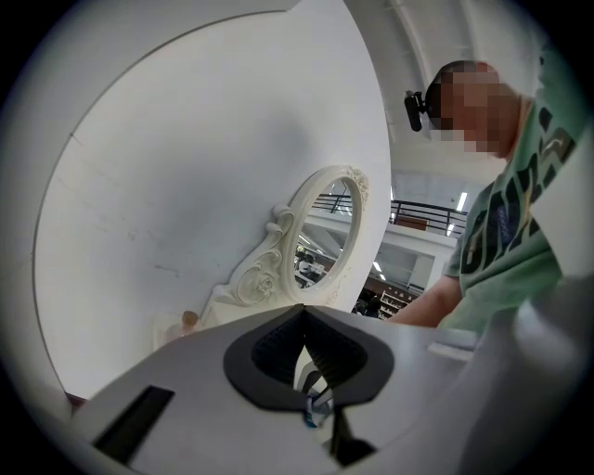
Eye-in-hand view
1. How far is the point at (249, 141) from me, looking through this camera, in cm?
Somewhere near 32.5 cm.
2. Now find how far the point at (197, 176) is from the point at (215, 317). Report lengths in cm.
About 35.7 cm.
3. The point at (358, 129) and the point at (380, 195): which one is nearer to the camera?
The point at (358, 129) is the nearer one.
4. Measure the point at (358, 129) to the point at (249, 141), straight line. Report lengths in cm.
Best guess: 68.8 cm.
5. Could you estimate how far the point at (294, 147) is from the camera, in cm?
42.5 cm or so.
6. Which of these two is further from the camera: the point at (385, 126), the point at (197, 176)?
The point at (385, 126) is the more distant one.
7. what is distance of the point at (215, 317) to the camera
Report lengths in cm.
About 30.9 cm.
